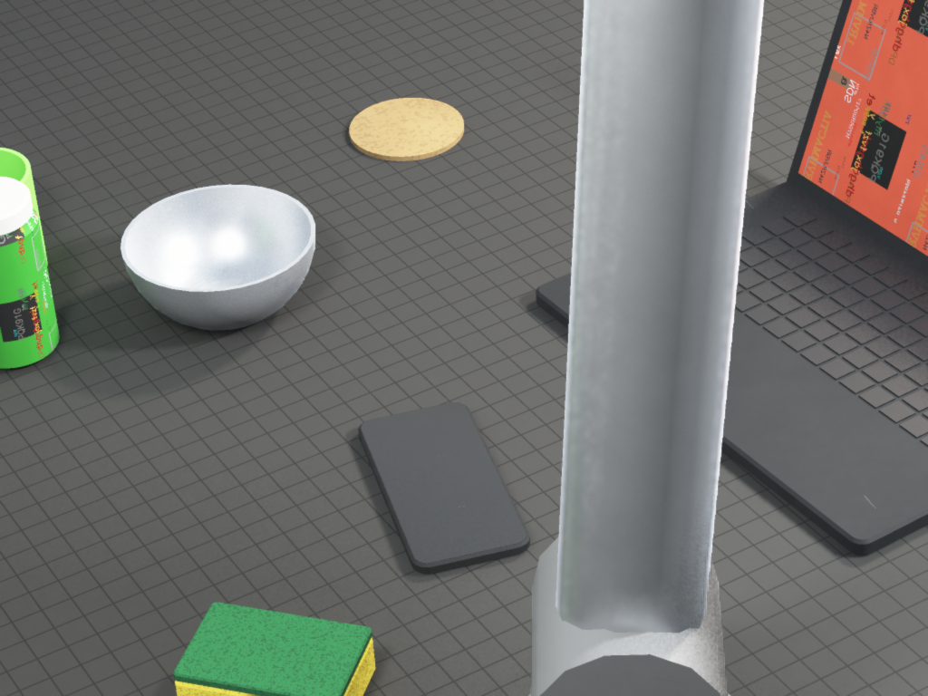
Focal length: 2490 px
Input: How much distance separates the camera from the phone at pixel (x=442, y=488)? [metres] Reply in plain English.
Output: The depth is 1.52 metres.
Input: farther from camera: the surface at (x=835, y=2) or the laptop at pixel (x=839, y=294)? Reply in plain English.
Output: My answer is the surface at (x=835, y=2).
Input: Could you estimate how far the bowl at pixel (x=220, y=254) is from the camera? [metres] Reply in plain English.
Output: 1.74 metres or so.
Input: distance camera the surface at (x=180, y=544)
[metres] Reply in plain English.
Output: 1.50 metres, roughly.
